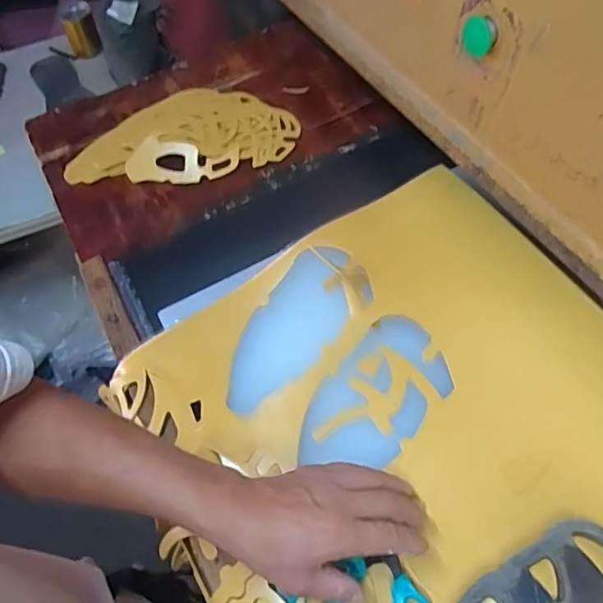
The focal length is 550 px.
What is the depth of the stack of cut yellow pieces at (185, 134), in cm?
86.6
